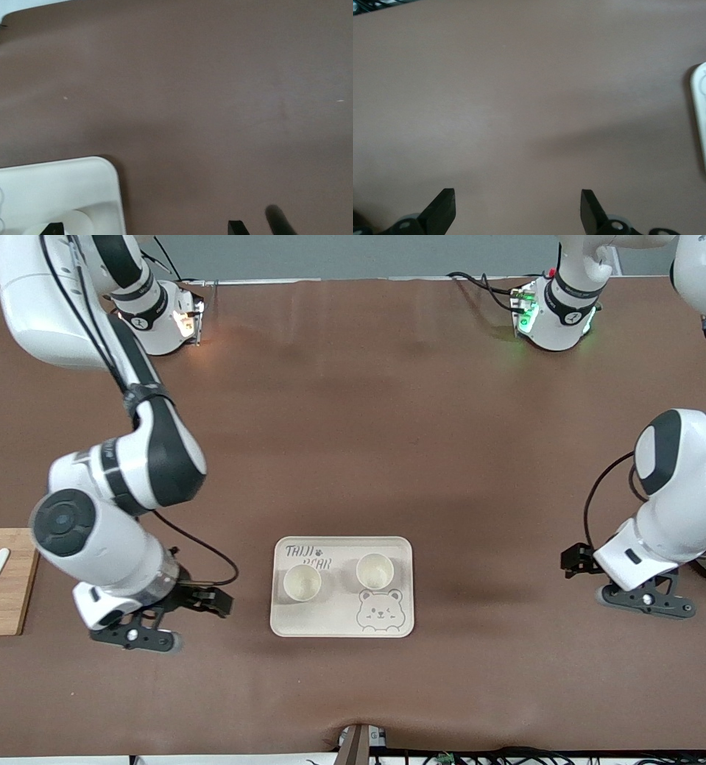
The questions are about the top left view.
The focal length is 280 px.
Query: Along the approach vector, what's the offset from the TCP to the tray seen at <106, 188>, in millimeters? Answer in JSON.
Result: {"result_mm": 229}
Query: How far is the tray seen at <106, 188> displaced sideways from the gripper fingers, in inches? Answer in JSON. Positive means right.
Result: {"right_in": -2.8}
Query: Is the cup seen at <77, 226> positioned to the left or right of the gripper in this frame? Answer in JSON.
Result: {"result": "left"}
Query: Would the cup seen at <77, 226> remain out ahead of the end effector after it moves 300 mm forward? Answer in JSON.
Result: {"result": false}
